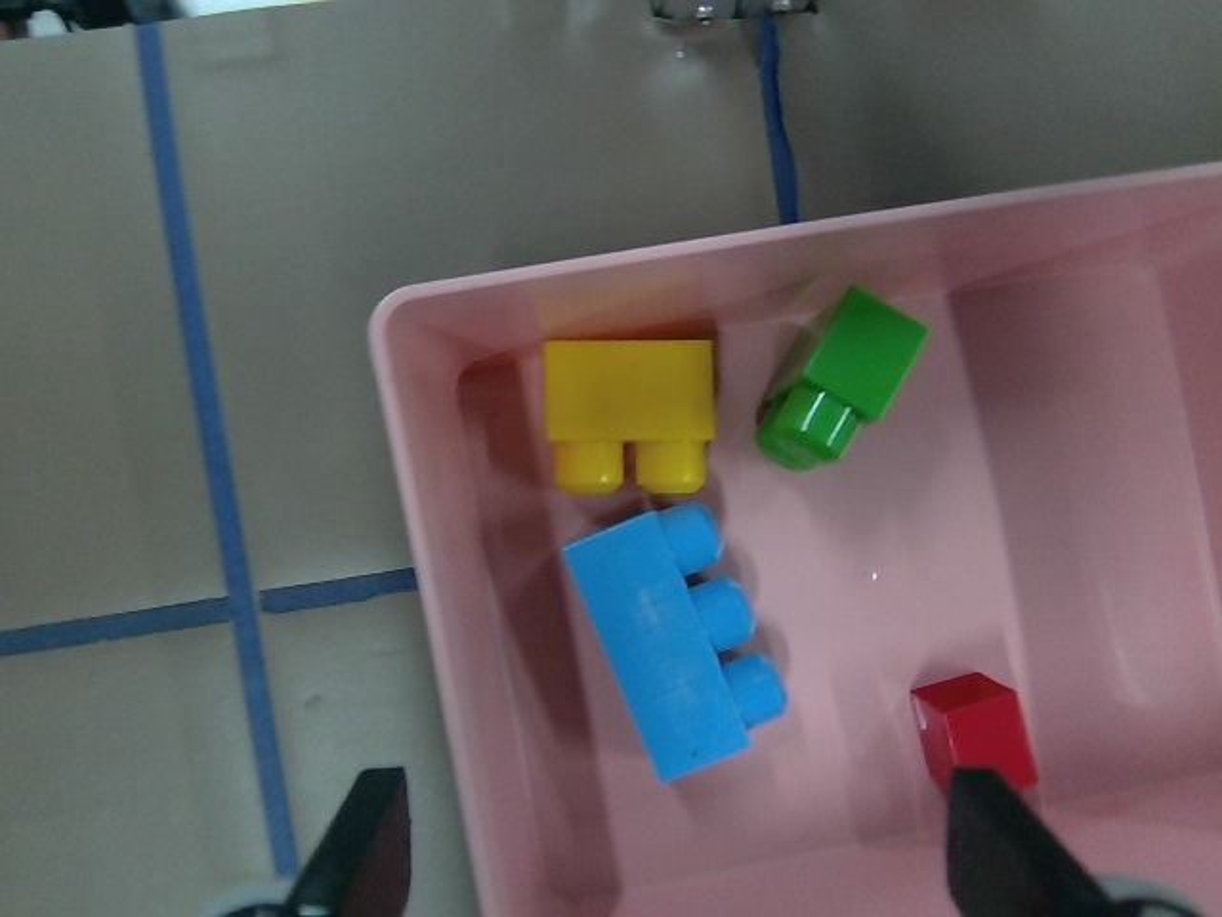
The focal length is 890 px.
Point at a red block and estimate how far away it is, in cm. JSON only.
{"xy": [969, 717], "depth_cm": 33.4}
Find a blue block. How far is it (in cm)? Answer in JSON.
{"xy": [663, 629], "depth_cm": 32.7}
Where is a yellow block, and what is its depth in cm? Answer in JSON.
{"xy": [642, 392], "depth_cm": 33.3}
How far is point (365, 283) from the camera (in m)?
0.36
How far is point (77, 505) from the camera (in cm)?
34.9
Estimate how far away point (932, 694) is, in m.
0.35
